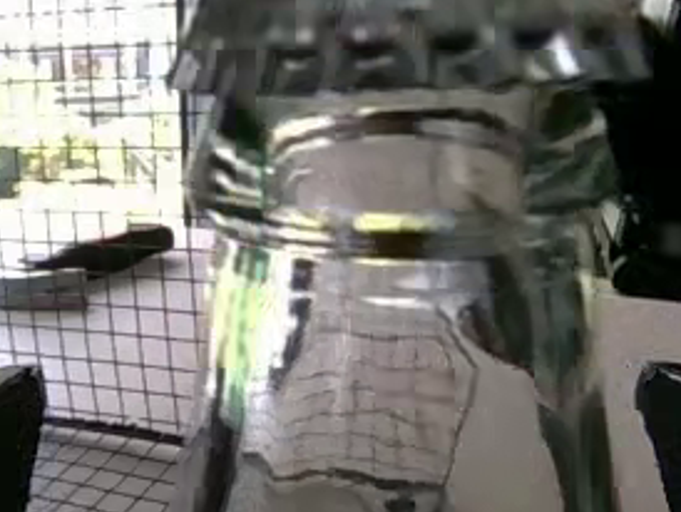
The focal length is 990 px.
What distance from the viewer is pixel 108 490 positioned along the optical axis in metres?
0.363

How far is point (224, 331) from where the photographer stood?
9.6cm

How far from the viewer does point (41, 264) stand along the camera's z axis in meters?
0.635

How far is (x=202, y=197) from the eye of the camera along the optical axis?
101 millimetres
